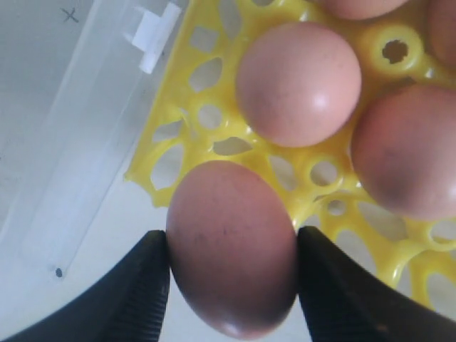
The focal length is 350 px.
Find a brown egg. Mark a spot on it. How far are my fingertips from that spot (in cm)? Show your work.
Where the fingertips would meet: at (231, 256), depth ≈ 12.0 cm
Brown egg: at (230, 231), depth ≈ 10.0 cm
Ahead = object depth - fingertip depth = 10.0 - 12.0 = -2.0 cm
Right of the fingertips ≈ -0.1 cm
Down from the fingertips ≈ -1.3 cm
Straight-line distance = √(ahead² + right² + down²) = √((-2.0)² + (-0.1)² + (-1.3)²) = 2.4 cm
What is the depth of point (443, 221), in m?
0.128
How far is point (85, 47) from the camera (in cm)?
18.4
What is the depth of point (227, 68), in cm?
13.7
